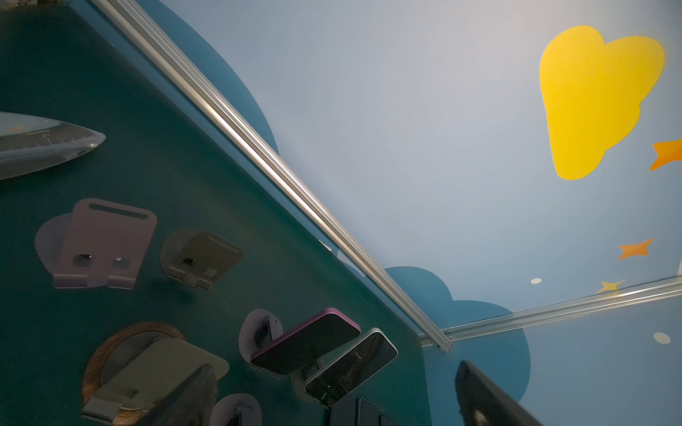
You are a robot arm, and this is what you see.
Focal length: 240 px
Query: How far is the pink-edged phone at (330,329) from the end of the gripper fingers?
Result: The gap is 0.207 metres.
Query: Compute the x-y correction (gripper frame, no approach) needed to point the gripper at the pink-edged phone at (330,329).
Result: Move 0.005 metres left and 0.138 metres down.
